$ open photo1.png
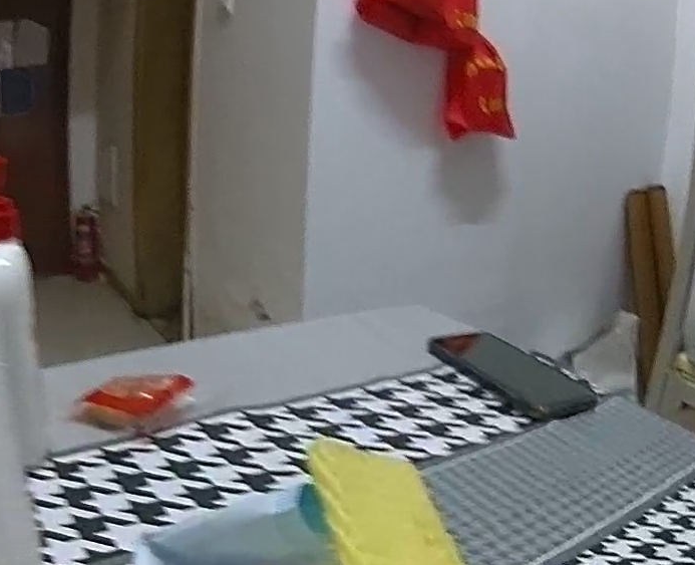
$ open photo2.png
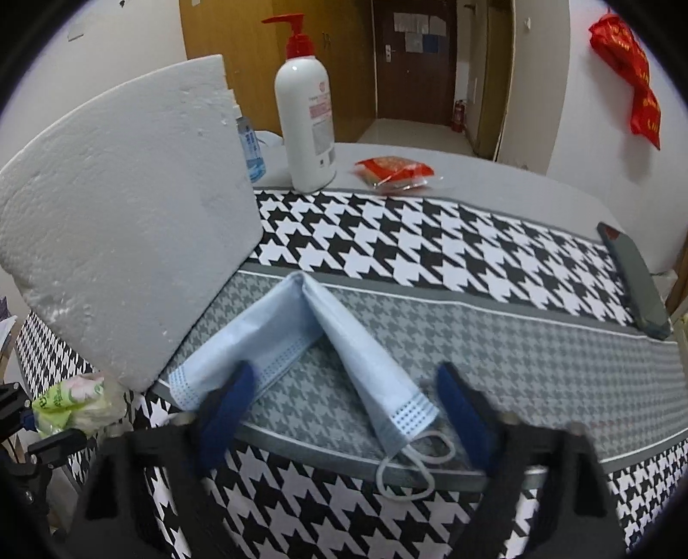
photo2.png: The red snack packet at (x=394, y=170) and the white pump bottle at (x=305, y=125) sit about 0.10 metres from each other.
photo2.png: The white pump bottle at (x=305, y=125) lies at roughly 0.21 metres from the camera.
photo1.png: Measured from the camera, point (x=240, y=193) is 1.78 metres away.
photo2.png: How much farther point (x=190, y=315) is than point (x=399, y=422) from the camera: 0.07 metres.
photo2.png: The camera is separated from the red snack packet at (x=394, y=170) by 0.24 metres.
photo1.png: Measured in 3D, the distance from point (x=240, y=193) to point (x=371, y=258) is 0.46 metres.
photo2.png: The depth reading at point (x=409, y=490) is 0.10 metres.
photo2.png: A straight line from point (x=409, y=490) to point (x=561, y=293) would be 0.18 metres long.
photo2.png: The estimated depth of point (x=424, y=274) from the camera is 0.18 metres.
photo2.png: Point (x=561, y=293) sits 0.16 metres from the camera.
